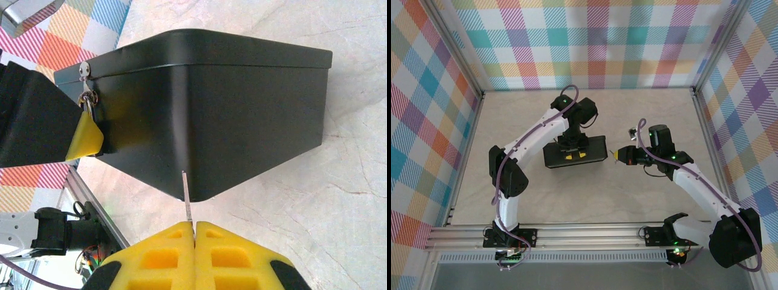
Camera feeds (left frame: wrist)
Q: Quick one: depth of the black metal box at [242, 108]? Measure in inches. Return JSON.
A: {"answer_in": 5.3}
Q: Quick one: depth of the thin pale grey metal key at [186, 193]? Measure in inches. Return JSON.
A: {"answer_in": 4.5}
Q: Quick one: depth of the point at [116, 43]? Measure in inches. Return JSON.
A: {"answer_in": 28.9}
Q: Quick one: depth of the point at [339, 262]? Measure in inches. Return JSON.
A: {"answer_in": 8.0}
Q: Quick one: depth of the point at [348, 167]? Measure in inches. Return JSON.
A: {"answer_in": 8.4}
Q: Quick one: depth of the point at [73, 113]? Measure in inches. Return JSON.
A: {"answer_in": 6.0}
